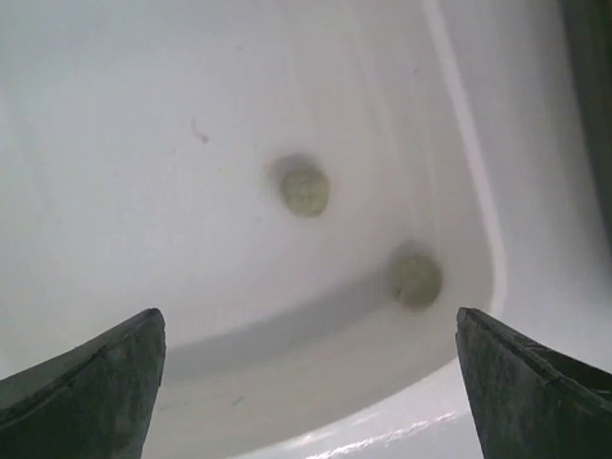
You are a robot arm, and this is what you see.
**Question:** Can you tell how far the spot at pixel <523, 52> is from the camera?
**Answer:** The spot at pixel <523, 52> is at a depth of 33.8 cm.

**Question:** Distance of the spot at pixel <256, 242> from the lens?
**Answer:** The range from the camera to the spot at pixel <256, 242> is 33.4 cm.

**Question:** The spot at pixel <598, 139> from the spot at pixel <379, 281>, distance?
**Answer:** Measured point to point, the spot at pixel <598, 139> and the spot at pixel <379, 281> are 17.2 cm apart.

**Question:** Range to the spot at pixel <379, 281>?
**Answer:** In this image, the depth of the spot at pixel <379, 281> is roughly 34.0 cm.

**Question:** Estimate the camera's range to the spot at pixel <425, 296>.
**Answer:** Relative to the camera, the spot at pixel <425, 296> sits at a depth of 32.1 cm.

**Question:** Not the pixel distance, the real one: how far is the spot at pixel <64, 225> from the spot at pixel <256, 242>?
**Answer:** The segment joining the spot at pixel <64, 225> and the spot at pixel <256, 242> has a length of 12.5 cm.

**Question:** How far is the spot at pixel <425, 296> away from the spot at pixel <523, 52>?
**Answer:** distance from the spot at pixel <425, 296> to the spot at pixel <523, 52> is roughly 17.9 cm

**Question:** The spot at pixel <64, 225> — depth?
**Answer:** Along the camera's viewing axis, the spot at pixel <64, 225> is 32.5 cm out.

